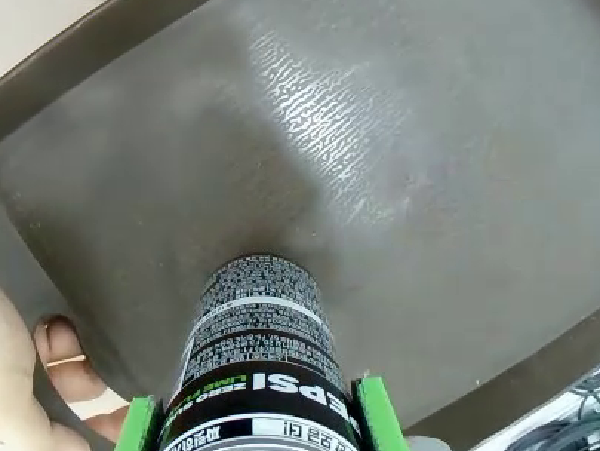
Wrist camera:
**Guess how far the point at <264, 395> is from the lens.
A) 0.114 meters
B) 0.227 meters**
A) 0.114 meters

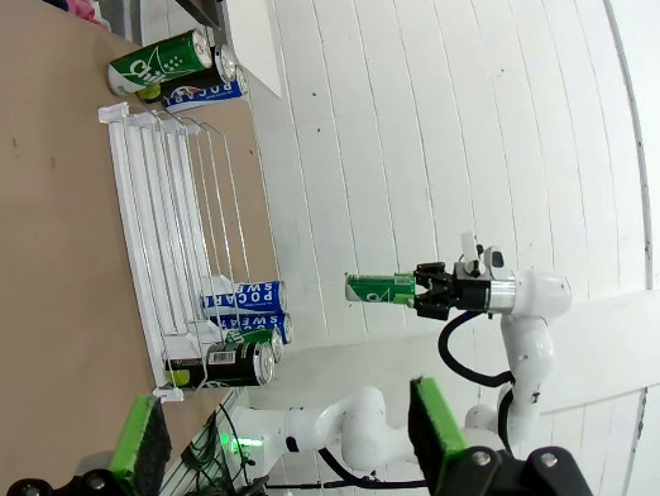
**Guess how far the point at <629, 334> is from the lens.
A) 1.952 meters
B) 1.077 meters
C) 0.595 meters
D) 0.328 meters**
A) 1.952 meters

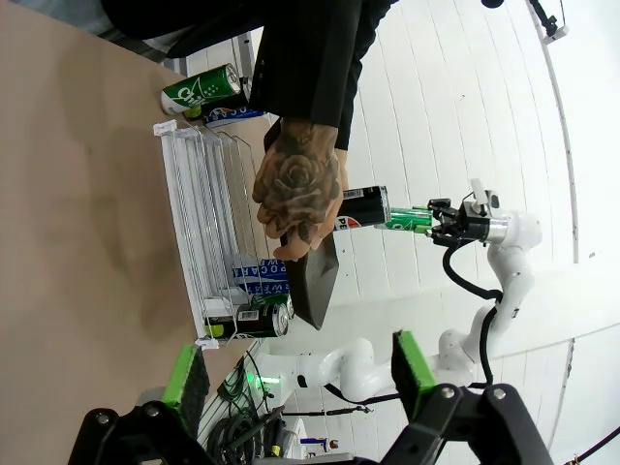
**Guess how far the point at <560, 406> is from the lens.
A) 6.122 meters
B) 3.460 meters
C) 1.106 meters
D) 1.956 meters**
D) 1.956 meters

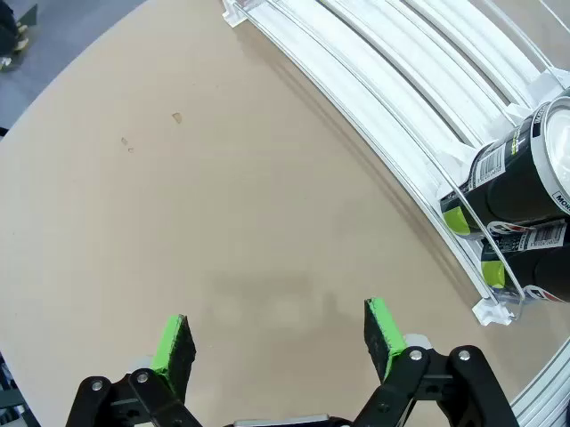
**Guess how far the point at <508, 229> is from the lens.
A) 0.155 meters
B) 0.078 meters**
A) 0.155 meters

